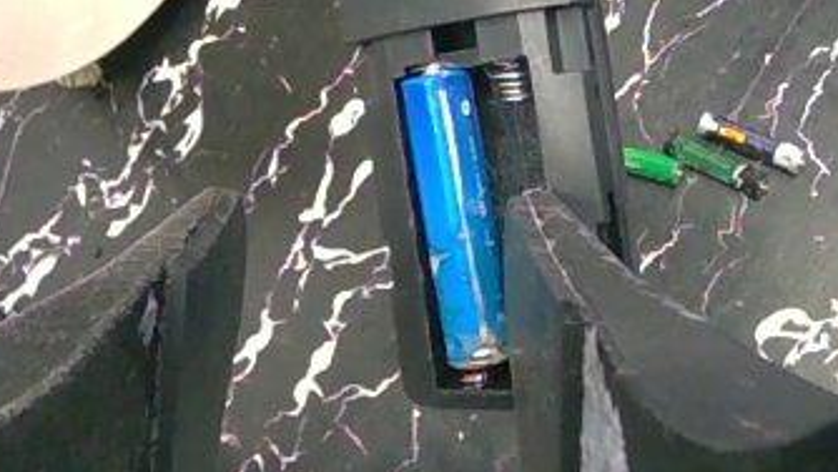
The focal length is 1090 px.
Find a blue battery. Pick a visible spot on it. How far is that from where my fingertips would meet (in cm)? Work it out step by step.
Where the fingertips would meet: at (368, 216), depth ≈ 14.9 cm
Blue battery: at (442, 124), depth ≈ 15.2 cm
Ahead = object depth − fingertip depth = 15.2 − 14.9 = 0.3 cm
Right of the fingertips ≈ 1.0 cm
Down from the fingertips ≈ -1.2 cm
Straight-line distance = √(ahead² + right² + down²) = √(0.3² + 1.0² + (-1.2)²) = 1.6 cm
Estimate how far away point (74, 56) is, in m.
0.54
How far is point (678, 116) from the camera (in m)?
0.45
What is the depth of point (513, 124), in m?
0.15
